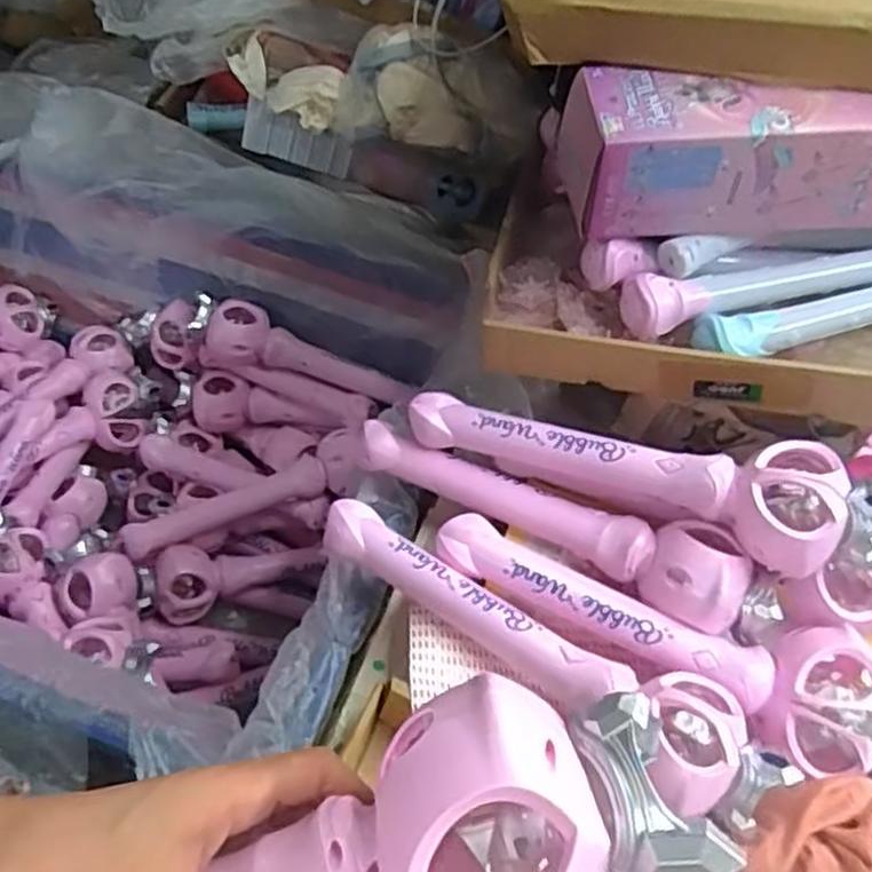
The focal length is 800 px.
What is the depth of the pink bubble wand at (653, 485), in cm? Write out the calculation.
Edges: (411, 434), (847, 523)
True span: about 36.3 cm
Apparent span = sqrt((847 - 411)^2 + (523 - 434)^2) = 445 px
Distance from the camera = focal length * true span / apparent span = 800 * 36.3 / 445 = 65.3 cm
